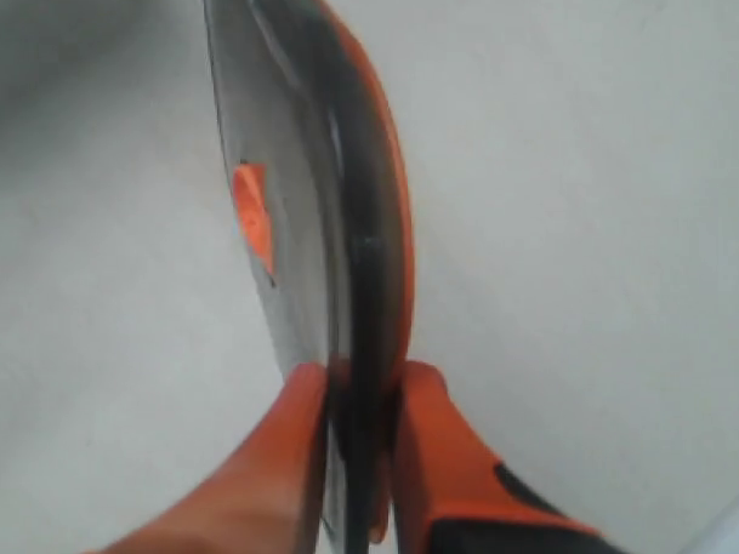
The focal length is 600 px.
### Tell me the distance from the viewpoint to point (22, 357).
around 0.304 m

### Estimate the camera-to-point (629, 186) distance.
around 0.383 m

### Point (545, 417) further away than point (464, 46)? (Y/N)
Y

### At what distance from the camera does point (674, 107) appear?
around 0.378 m

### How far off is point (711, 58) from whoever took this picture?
around 0.377 m

